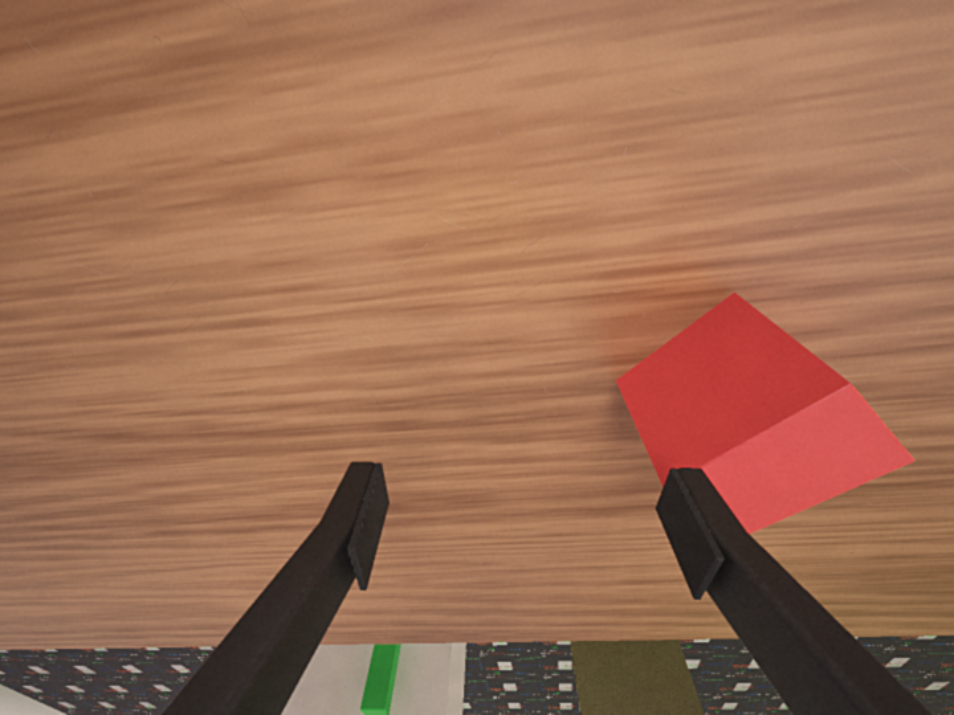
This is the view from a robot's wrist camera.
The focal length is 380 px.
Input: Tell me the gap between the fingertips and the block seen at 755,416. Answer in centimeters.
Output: Around 8.3 centimeters.
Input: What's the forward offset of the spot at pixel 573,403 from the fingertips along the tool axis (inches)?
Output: Around 3.1 inches.
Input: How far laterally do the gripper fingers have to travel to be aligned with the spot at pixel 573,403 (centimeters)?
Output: Right by 3.4 centimeters.
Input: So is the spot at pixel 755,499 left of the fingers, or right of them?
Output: Right.
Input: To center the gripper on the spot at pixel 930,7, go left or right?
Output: Right.
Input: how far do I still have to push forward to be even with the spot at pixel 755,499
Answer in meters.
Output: Around 0.011 meters.
